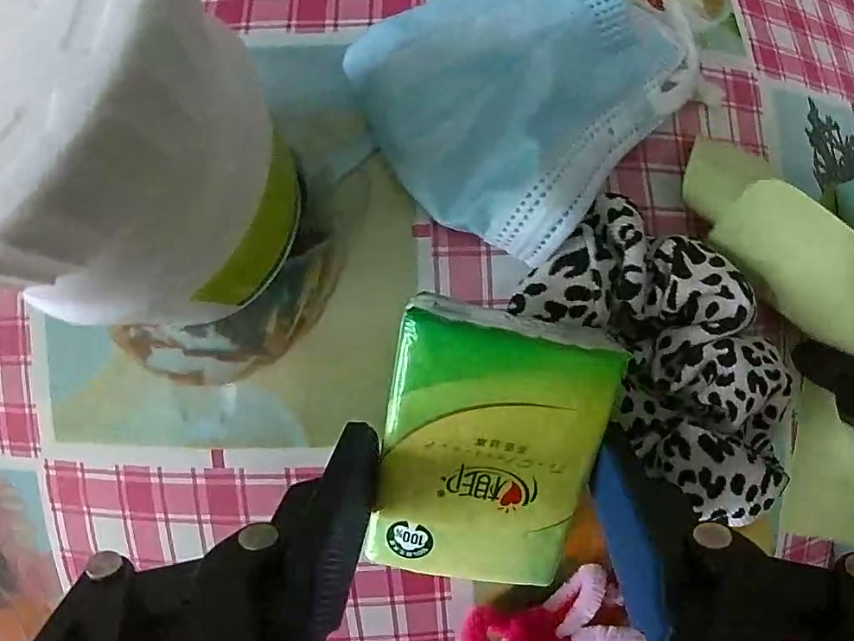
Flicking between left and right images of a stereo camera here, which would appear to jump less: the green tissue pack or the white bottle at (58, 96)?
A: the green tissue pack
B: the white bottle
=> A: the green tissue pack
From the camera's view, the green tissue pack is not on which side of the white bottle at (58, 96): right or left?
A: right
B: left
=> B: left
In 'from the camera, the leopard scrunchie is on the ___ of the blue face mask', which option is correct, left or right?
A: right
B: left
=> A: right
Wedging a spacer between the white bottle at (58, 96) and the leopard scrunchie, should it be placed just right or left of the leopard scrunchie in the image?
A: left
B: right
=> A: left
